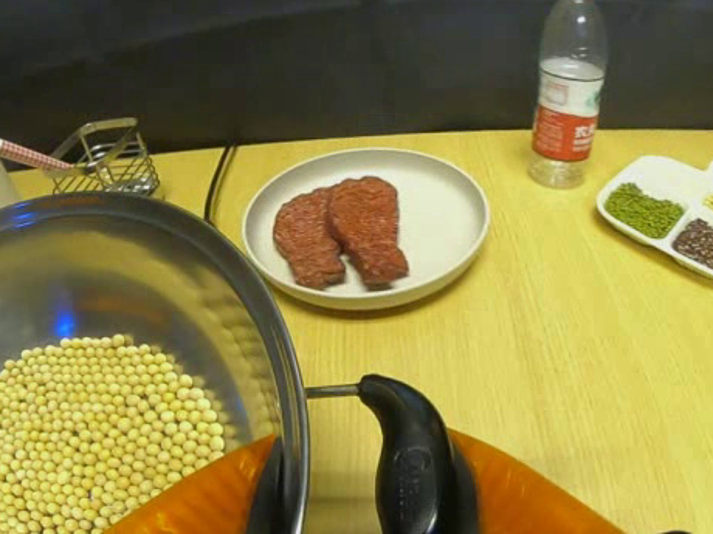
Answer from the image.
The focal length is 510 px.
Am I right that the pot at [36, 285] is closer to the camera than the wooden table at [673, 395], or not?
yep

Distance of the surface at [42, 285] from the lens, in cm?
22.8 cm

Which one's nearer, the surface at [335, 332] or the surface at [423, 217]?
the surface at [335, 332]

in the picture how much farther away the surface at [312, 126] is than the surface at [149, 263]
Measure in cm.
35.2 cm

